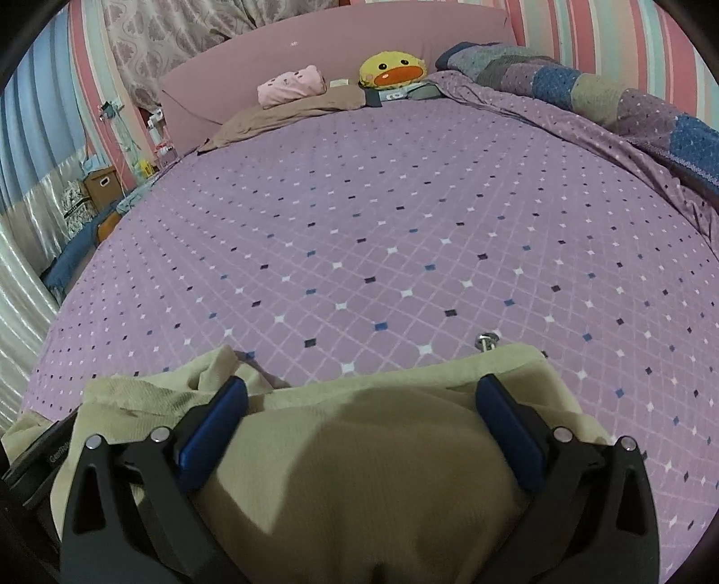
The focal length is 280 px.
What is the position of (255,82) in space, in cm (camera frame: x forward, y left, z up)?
(97.8, 51.0, 103.3)

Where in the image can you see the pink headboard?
(360, 50)

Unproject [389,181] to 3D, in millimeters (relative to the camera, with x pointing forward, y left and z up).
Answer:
(353, -40, 155)

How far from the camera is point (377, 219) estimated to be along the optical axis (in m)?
0.291

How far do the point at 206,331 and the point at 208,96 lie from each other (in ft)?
4.759

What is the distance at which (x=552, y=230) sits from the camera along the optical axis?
0.773ft

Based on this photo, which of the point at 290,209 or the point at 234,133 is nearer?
the point at 290,209

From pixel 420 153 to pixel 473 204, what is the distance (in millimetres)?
188

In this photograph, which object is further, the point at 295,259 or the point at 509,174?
the point at 509,174

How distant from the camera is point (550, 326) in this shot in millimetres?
168

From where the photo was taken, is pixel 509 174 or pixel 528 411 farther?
pixel 509 174

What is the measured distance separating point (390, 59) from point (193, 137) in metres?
1.084

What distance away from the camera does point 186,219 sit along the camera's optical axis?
0.430 m

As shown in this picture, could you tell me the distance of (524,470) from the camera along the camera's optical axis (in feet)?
0.205

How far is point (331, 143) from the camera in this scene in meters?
0.538

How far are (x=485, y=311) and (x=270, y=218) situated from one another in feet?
0.933

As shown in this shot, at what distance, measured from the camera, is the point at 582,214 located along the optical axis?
24.7 cm

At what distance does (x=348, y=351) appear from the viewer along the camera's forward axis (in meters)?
0.187
